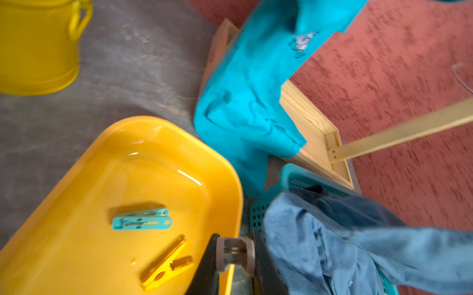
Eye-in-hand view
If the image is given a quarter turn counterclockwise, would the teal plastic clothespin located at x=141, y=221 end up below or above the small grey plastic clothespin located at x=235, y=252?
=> below
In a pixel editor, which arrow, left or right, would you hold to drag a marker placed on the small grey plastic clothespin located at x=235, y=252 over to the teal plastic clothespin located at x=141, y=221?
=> left
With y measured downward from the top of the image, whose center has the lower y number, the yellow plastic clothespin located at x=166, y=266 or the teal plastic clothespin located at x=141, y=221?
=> the teal plastic clothespin
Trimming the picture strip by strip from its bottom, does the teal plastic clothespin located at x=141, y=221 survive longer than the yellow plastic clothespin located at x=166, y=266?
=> yes
